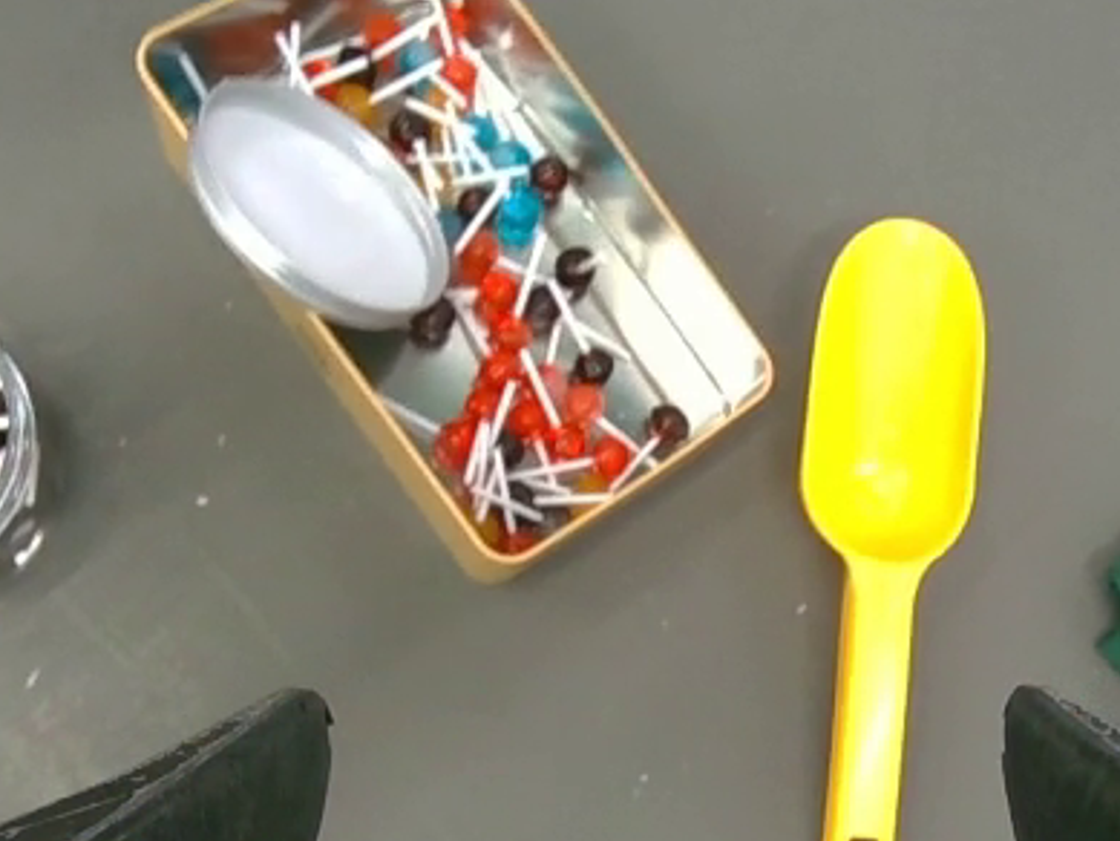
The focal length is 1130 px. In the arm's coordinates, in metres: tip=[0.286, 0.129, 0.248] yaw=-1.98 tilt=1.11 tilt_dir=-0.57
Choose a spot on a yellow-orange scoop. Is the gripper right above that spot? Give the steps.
Yellow-orange scoop: at (902, 338)
Going straight down, the gripper lands at: (450, 772)
Error right in the picture ≈ 0.138 m
Error up in the picture ≈ 0.146 m
Picture right, in the arm's axes = (cos(yaw), sin(yaw)) = (cos(-1.98), sin(-1.98)) = (-0.398, -0.917)
Picture up, in the arm's axes = (-sin(yaw), cos(yaw)) = (0.917, -0.398)
Move = error right × picture right + error up × picture up = 0.138 × (-0.398, -0.917) + 0.146 × (0.917, -0.398) = (0.079, -0.185) m
Target = tip + move = (0.286, 0.129) + (0.079, -0.185) = (0.365, -0.056) m
Distance to move = √(0.079² + (-0.185)²) = 0.201 m
Lined up (within 0.02 m)? 0.201 ≥ 0.02, so no
